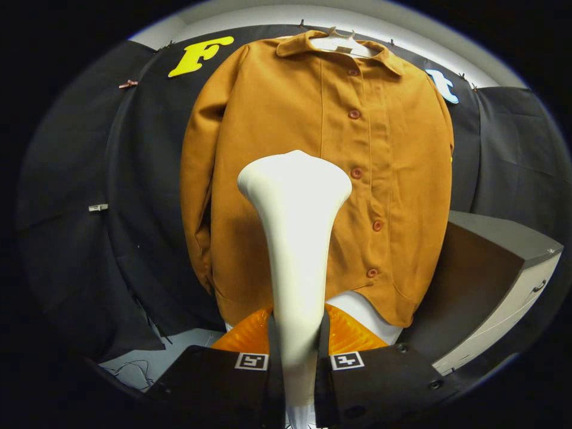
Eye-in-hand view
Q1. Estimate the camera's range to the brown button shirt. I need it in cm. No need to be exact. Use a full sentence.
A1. The photo places the brown button shirt at a depth of 22 centimeters.

